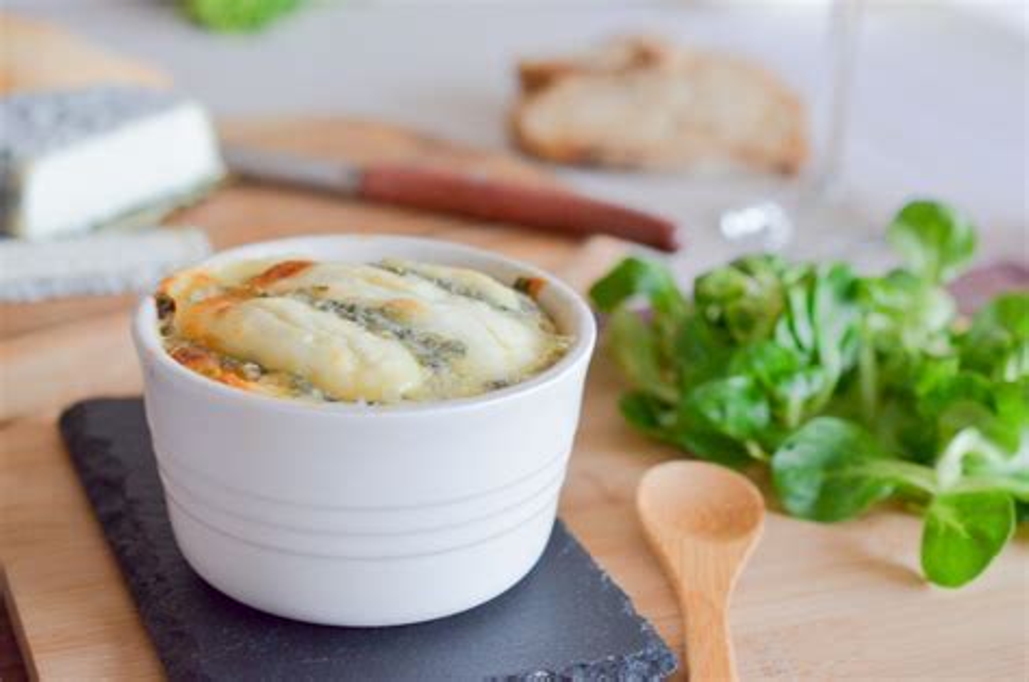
- Give the depth of the white ceramic ramekin relative to the camera. I need it in centimetres.
= 47.4
- How long is the crusty bread @ x=661, y=114, measured along its longest visible side, in centimetres?
= 11.9
- I need the width of the white ceramic ramekin. I need it in centimetres.
= 8.1
- Give me the range from the camera to the knife. I need it in centimetres.
= 76.4
